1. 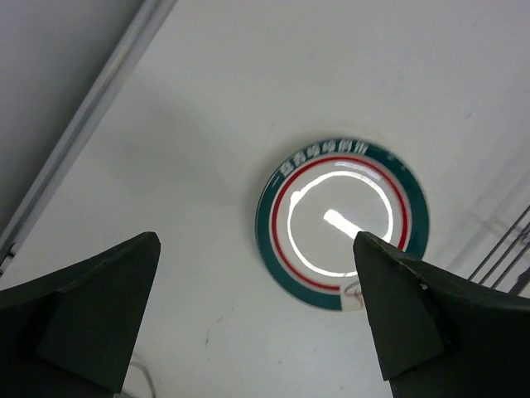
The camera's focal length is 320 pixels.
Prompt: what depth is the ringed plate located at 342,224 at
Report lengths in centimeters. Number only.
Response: 38.2

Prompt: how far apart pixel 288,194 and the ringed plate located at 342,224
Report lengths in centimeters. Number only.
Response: 7.3

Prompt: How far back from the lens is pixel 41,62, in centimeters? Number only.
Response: 38.5

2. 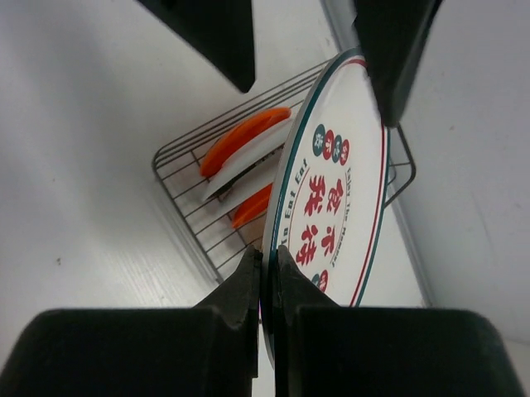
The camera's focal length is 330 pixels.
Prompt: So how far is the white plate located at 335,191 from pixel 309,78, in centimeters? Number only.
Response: 46.4

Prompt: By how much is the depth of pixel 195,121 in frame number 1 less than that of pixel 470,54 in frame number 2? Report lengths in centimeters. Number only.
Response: 11.8

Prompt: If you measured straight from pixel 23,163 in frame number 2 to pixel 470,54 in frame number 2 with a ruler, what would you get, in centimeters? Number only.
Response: 64.8

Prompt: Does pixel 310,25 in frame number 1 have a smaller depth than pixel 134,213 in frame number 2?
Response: Yes.

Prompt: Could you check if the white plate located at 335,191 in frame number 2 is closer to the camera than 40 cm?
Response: Yes.

